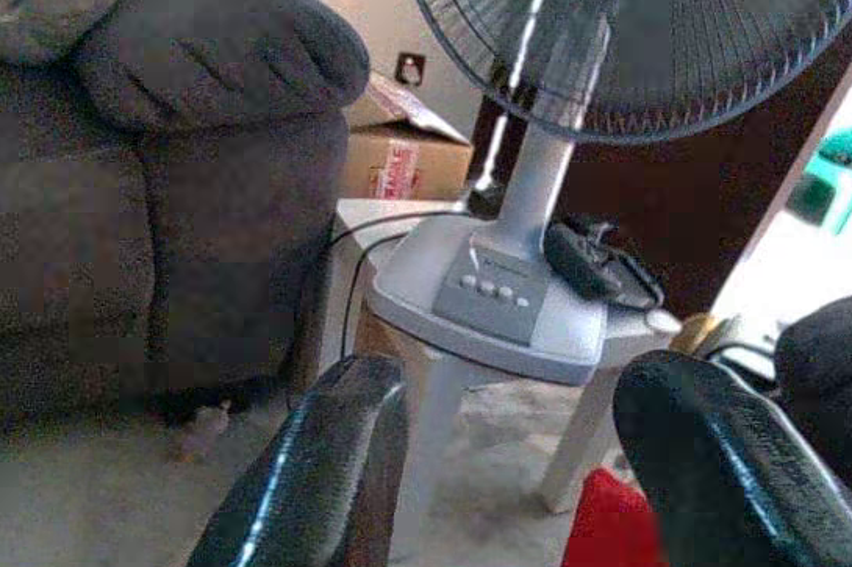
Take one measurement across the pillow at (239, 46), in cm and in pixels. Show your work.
Physical size ≈ 28.0 cm
Endpoints: (78, 46), (363, 46)
Size in the image = 363 − 78 = 285 px
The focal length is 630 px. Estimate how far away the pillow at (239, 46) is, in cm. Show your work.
Distance from the camera = focal length × physical size / size in the image = 630 × 28.0 / 285 = 61.9 cm
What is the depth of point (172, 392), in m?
0.856
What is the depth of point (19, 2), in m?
0.602
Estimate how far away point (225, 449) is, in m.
0.876
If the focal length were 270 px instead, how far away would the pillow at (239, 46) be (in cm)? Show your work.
Distance from the camera = focal length × physical size / size in the image = 270 × 28.0 / 285 = 26.5 cm
